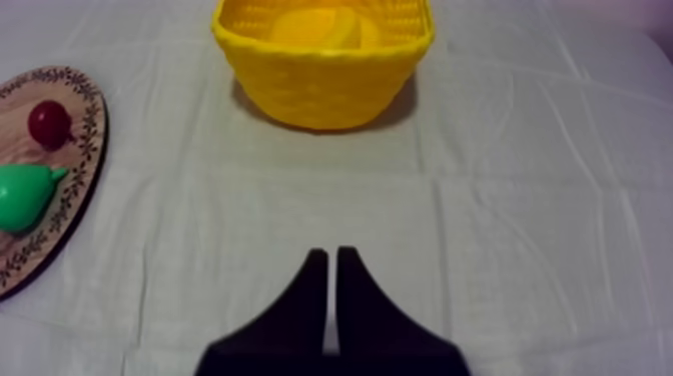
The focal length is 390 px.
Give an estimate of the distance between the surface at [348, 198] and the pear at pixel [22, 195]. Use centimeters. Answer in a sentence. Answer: The straight-line distance between the surface at [348, 198] and the pear at pixel [22, 195] is 29.6 centimeters.
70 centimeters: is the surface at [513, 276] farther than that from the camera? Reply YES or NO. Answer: NO
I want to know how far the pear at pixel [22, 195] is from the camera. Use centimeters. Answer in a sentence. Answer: The distance from the camera to the pear at pixel [22, 195] is 25.6 centimeters.
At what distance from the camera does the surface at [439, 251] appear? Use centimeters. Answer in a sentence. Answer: The surface at [439, 251] is at a depth of 30.9 centimeters.
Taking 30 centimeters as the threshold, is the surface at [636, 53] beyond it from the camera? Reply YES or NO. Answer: YES
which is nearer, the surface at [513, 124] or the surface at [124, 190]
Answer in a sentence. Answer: Of the surface at [513, 124] and the surface at [124, 190], nearest the camera position is the surface at [124, 190].
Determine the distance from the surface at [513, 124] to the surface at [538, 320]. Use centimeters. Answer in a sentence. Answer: In the real scene, the surface at [513, 124] and the surface at [538, 320] are separated by 20.8 centimeters, point to point.
